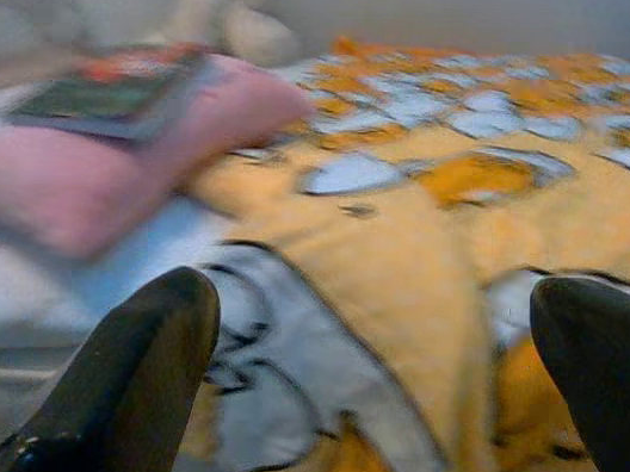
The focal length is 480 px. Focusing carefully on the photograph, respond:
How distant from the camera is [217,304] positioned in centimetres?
10.5

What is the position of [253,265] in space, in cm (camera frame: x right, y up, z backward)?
(-5.0, -2.4, -39.4)

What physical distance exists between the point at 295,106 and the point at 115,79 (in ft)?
0.754

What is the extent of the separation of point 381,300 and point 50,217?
28.2 cm

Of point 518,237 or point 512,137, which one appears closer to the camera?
point 518,237

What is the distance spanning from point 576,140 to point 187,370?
69.8cm

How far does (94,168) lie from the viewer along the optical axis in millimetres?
447

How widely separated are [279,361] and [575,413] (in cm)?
30.9

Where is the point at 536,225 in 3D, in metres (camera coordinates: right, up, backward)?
(0.201, 0.009, -0.433)

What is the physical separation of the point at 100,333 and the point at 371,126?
74.9 cm

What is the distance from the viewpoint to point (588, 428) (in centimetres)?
8.2

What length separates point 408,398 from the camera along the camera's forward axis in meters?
0.330

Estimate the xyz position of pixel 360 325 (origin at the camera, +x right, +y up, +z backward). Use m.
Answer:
(0.034, -0.067, -0.355)

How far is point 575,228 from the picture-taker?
428 mm

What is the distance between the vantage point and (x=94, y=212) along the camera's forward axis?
17.01 inches

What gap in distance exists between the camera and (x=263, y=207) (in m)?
0.431

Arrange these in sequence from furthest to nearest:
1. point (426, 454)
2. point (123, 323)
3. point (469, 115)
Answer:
1. point (469, 115)
2. point (426, 454)
3. point (123, 323)

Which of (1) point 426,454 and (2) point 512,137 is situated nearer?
(1) point 426,454

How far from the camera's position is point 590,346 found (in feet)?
0.264

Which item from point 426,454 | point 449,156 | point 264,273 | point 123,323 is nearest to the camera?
point 123,323

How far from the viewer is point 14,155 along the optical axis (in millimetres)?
451

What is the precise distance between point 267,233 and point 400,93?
685 mm

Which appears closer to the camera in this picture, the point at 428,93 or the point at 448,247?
the point at 448,247
